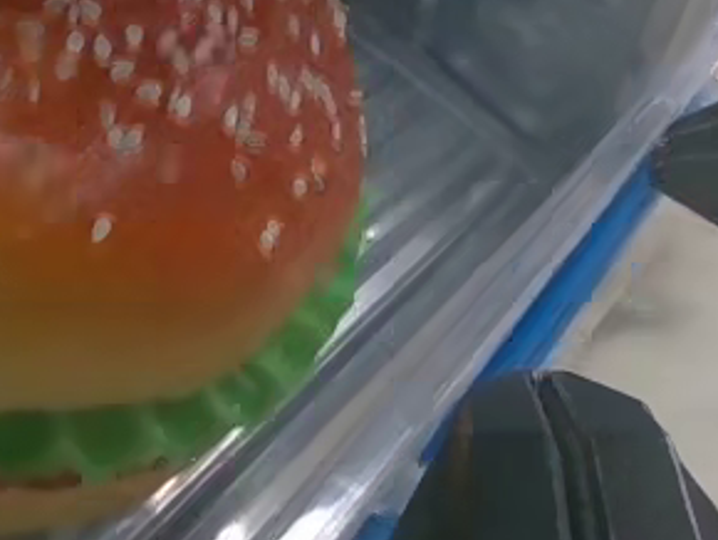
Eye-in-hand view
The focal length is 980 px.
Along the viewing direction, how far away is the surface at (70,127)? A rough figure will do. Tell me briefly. The depth is 123 millimeters.
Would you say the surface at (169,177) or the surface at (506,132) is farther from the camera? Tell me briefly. I'd go with the surface at (506,132).
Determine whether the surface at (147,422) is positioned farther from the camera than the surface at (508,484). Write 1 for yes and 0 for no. 1
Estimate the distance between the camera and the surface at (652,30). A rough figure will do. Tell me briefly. The camera is 241 millimeters from the surface at (652,30).
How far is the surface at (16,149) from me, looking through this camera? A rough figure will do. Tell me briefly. 118 millimeters.
